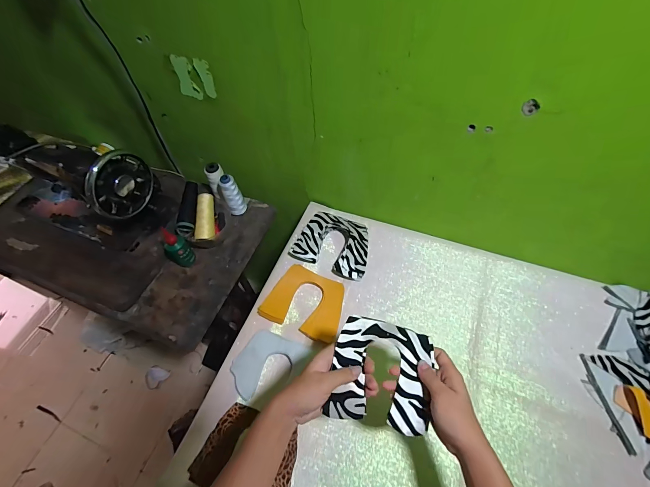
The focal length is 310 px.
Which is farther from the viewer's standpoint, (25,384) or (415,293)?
(25,384)

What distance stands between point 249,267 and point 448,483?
35.73 inches

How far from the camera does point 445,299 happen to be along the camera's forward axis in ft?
2.079

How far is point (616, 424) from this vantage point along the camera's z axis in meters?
0.499

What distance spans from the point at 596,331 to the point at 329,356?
538mm

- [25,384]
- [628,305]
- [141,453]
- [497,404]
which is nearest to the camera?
[497,404]

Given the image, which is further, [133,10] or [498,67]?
[133,10]

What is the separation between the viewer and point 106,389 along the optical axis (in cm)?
130.3

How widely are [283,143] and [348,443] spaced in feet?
1.972

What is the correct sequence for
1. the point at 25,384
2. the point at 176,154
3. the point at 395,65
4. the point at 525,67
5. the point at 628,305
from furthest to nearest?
the point at 25,384, the point at 176,154, the point at 628,305, the point at 395,65, the point at 525,67

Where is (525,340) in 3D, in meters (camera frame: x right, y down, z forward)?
(0.378, 0.183, 0.586)

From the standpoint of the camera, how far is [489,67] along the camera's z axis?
15.73 inches

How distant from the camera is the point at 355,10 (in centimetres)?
40.8

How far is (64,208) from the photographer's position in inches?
30.86

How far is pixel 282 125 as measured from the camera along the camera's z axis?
64.9cm

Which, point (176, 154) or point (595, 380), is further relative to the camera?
point (176, 154)

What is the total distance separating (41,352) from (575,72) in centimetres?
209.3

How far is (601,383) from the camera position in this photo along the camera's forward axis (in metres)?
0.531

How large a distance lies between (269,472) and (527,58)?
1.903 ft

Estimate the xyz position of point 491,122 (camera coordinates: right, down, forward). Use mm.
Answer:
(247, -181, 458)

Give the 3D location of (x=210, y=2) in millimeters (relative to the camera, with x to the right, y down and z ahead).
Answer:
(-194, -411, 518)

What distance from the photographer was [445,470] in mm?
473

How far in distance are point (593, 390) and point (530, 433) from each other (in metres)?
0.138
